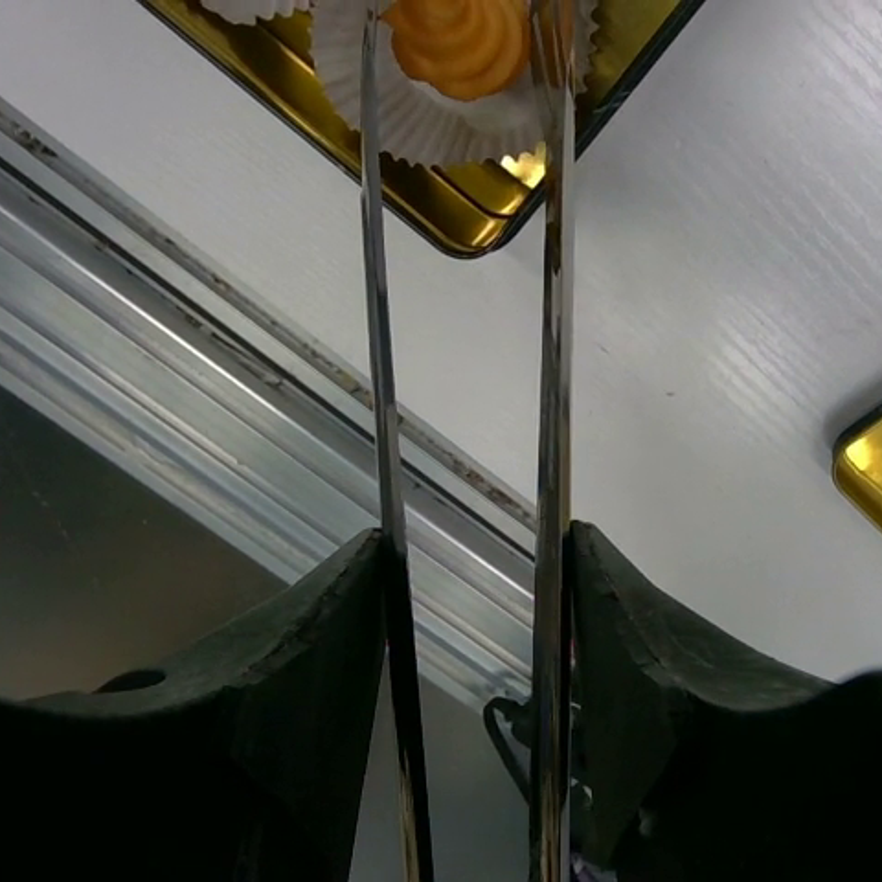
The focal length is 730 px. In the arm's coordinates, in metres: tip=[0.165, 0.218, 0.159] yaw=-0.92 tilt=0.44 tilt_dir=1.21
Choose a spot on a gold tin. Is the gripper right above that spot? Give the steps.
Gold tin: at (467, 210)
Spot straight below the gripper: (580, 322)
Error right in the image ≈ -0.032 m
Error up in the image ≈ 0.044 m
Image right, in the arm's axes = (cos(yaw), sin(yaw)) = (cos(-0.92), sin(-0.92)) = (0.606, -0.796)
Image up, in the arm's axes = (-sin(yaw), cos(yaw)) = (0.796, 0.606)
Move = error right × image right + error up × image up = -0.032 × (0.606, -0.796) + 0.044 × (0.796, 0.606) = (0.016, 0.052) m
Target = tip + move = (0.165, 0.218) + (0.016, 0.052) = (0.181, 0.270) m
Distance to move = √(0.016² + 0.052²) = 0.054 m
Lined up (within 0.02 m)? 0.054 ≥ 0.02, so no
